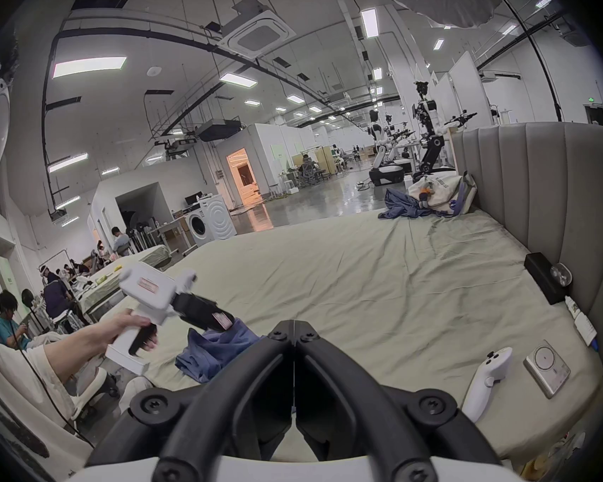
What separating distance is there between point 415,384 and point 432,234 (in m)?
0.552

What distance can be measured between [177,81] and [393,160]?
7043mm

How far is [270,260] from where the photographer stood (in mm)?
876

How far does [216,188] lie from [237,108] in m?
3.357

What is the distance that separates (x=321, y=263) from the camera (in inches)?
27.91

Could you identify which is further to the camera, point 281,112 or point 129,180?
point 281,112

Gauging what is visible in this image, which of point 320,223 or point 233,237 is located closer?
point 320,223

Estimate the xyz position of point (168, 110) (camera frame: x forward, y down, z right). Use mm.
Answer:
(5270, -4797, -4819)

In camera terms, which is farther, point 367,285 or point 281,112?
point 281,112

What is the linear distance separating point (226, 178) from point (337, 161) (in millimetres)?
4378

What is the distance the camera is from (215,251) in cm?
132.9

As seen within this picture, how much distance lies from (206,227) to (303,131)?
6.102 metres

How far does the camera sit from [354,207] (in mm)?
3092

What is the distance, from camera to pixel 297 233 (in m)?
1.127

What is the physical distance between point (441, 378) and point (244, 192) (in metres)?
7.750

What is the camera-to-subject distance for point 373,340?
350 millimetres

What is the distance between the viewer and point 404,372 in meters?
0.262

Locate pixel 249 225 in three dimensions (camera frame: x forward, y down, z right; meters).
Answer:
(4.299, -0.345, -1.144)

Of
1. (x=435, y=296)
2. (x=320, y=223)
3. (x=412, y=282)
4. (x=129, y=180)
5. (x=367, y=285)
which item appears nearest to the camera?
(x=435, y=296)

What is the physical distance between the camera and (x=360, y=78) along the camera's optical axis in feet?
19.380

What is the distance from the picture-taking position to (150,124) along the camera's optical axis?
5105 mm

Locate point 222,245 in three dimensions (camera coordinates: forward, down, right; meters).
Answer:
(1.427, 0.031, -0.584)

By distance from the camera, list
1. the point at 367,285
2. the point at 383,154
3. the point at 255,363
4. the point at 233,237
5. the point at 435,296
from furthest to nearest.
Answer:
the point at 383,154 → the point at 233,237 → the point at 367,285 → the point at 435,296 → the point at 255,363
